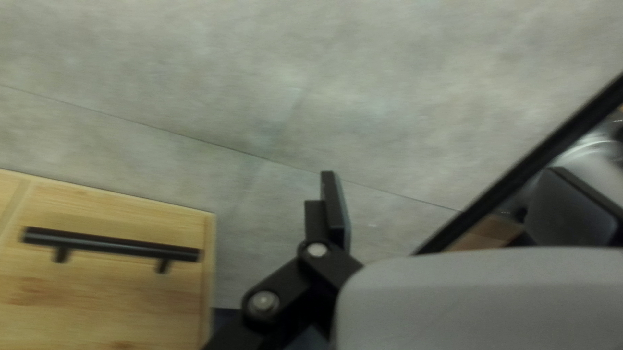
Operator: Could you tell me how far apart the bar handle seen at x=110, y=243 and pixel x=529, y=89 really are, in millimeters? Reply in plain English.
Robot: My estimate is 408 mm.
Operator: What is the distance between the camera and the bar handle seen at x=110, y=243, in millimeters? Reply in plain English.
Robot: 268 mm, roughly.
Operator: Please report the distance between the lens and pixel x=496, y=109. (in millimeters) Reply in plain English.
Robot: Somewhere near 362 mm.
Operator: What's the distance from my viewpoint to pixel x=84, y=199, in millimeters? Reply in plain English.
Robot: 318 mm or so.
